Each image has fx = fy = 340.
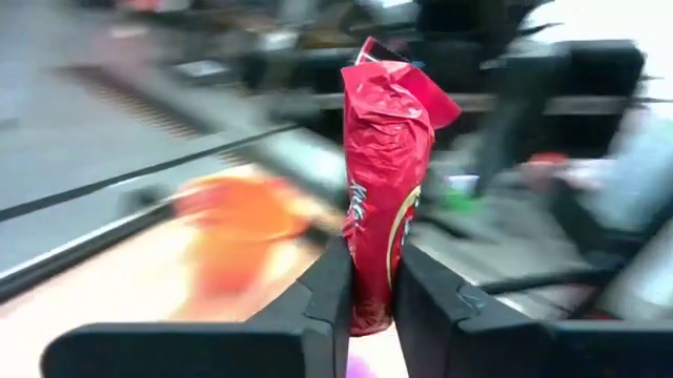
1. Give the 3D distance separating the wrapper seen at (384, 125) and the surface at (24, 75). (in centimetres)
370.5
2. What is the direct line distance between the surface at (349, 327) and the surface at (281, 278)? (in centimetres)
53.0
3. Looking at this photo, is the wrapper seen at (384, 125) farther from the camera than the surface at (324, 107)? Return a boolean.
False
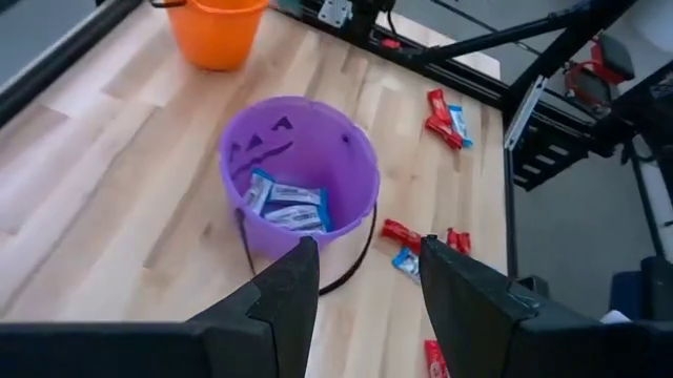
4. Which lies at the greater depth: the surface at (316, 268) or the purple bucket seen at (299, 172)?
purple bucket seen at (299, 172)
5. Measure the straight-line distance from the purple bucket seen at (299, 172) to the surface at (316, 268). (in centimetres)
40.1
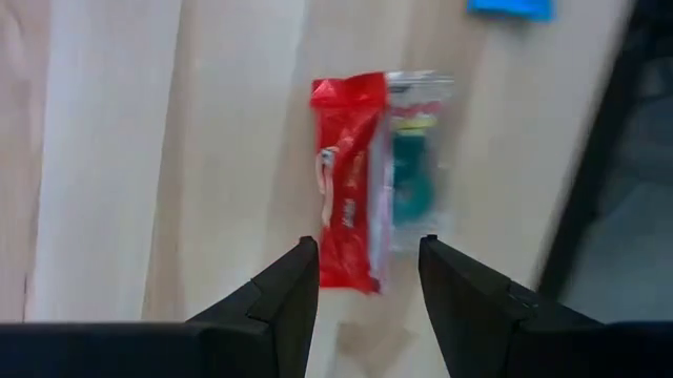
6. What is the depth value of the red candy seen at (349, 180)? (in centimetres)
13.0
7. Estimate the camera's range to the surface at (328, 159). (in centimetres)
12.9
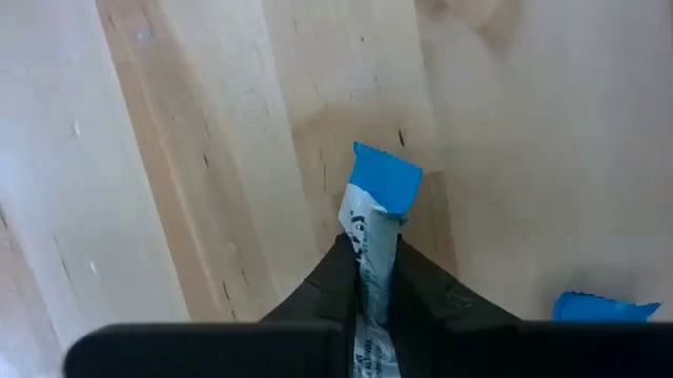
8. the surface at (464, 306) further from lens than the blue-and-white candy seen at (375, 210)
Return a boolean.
False
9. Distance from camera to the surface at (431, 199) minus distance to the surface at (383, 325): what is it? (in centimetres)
2.0
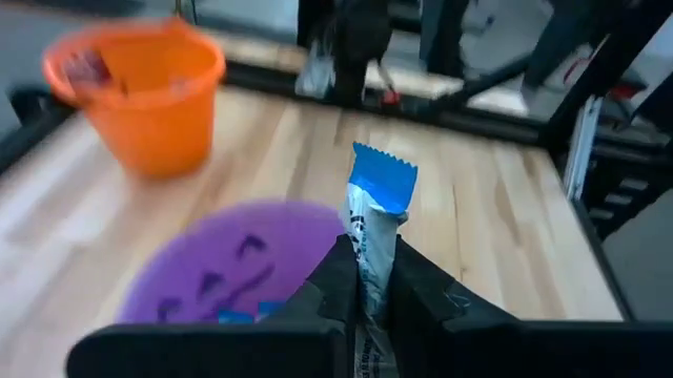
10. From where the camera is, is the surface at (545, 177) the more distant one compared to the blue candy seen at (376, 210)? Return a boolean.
True
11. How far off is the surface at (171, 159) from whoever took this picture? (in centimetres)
39.2
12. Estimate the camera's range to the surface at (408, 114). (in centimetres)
57.0
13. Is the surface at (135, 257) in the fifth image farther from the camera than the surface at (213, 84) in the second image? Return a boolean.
False
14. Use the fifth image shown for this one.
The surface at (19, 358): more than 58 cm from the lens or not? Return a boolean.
False
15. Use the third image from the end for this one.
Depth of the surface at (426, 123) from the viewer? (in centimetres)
14.5
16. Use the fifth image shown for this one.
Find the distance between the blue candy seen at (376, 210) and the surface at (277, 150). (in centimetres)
41.2
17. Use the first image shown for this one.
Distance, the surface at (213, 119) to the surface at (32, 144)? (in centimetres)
159.4
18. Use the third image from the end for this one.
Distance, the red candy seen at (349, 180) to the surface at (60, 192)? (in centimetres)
11.8
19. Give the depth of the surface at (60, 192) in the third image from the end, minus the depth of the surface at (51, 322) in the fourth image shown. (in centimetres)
2.9
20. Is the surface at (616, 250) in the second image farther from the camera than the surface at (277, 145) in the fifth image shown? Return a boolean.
True
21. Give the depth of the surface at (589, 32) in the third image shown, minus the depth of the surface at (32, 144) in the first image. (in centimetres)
-184.9
